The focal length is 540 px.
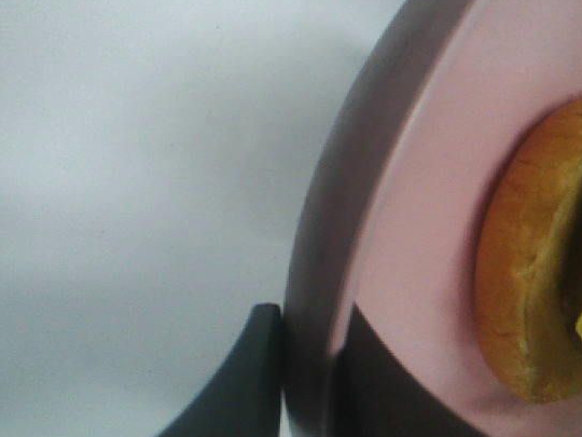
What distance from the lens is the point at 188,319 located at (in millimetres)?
277

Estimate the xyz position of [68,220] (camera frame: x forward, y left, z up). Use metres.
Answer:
(0.233, 0.095, -0.001)

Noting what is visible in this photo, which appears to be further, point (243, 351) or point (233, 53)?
point (233, 53)

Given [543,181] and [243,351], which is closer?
[243,351]

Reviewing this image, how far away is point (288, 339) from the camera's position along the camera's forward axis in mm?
103

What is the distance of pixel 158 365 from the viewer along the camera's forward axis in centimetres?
27.5

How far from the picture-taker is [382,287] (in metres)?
0.130

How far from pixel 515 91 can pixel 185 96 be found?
15.0 centimetres

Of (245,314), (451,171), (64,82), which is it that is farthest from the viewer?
(245,314)

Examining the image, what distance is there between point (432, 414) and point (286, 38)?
0.720ft

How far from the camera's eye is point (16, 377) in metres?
0.233

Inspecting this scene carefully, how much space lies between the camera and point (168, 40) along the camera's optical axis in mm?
231

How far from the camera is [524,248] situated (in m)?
0.147

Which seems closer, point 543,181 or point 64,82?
point 543,181

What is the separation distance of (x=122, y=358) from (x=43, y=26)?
0.151m

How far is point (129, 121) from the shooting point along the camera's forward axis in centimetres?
23.4

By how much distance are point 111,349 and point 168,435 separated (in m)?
0.199

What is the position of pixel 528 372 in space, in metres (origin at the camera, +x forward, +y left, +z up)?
(0.154, -0.067, -0.043)

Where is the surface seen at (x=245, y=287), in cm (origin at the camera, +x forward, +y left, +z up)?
(29.3, 2.5, -3.7)

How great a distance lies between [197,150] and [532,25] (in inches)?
6.41

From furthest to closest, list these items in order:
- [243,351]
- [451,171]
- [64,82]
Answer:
[64,82] > [451,171] > [243,351]

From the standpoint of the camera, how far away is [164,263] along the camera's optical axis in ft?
0.862

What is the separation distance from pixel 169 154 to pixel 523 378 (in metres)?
0.170
